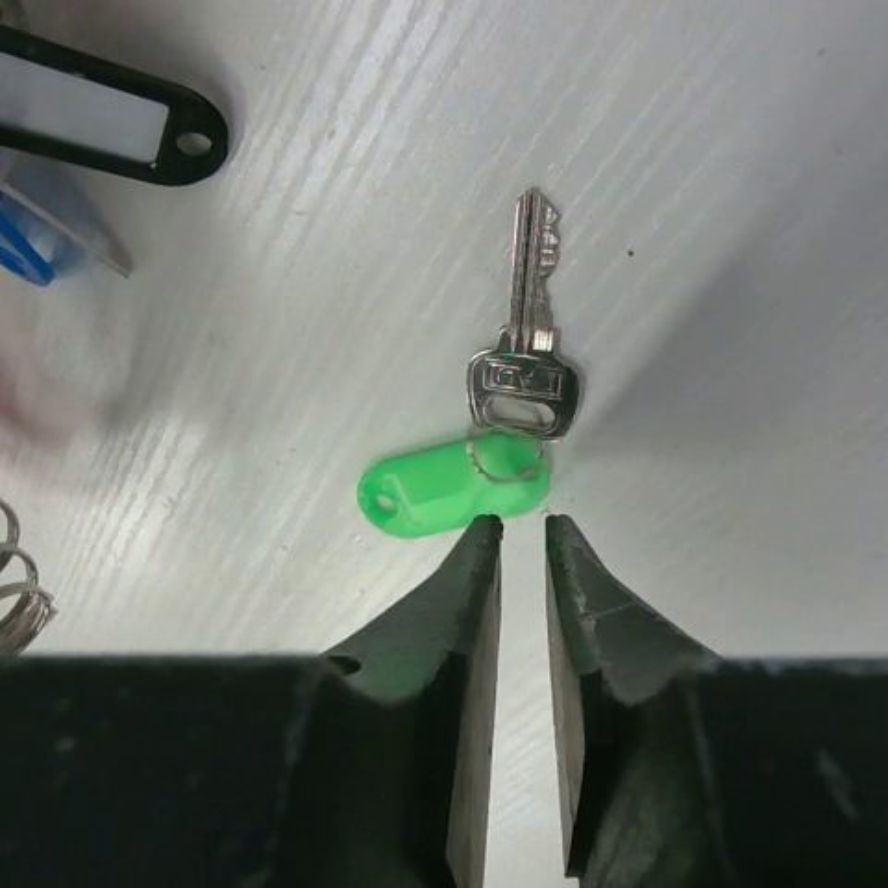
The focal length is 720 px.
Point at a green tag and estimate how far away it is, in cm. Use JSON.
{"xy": [428, 491], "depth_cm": 16.7}
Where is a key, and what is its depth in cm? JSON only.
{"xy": [522, 374], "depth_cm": 15.8}
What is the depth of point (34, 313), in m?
0.168
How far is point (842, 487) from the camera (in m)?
0.162
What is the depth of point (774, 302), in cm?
14.4
